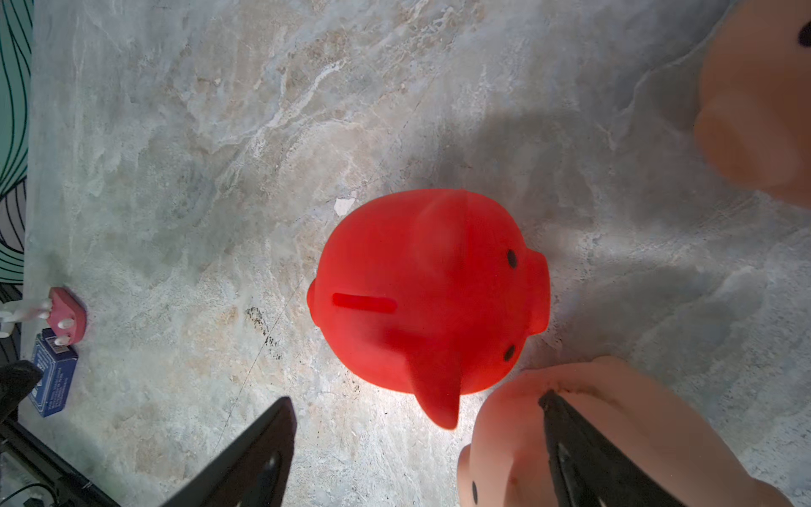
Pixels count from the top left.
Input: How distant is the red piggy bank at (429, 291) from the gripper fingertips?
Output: approx. 0.04 m
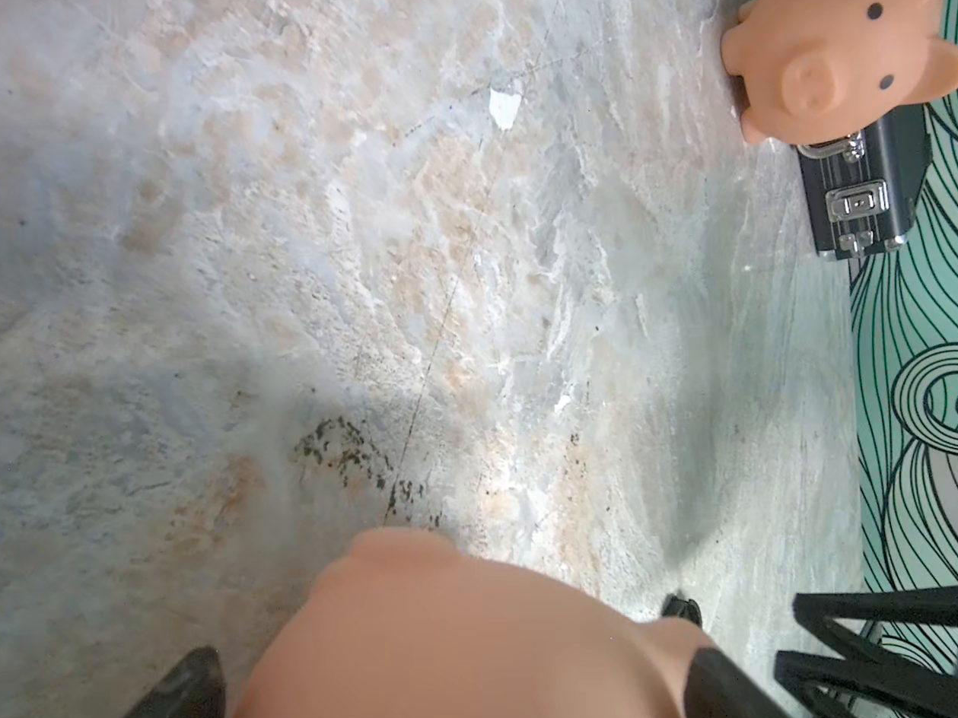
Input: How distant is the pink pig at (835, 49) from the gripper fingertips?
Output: approx. 0.37 m
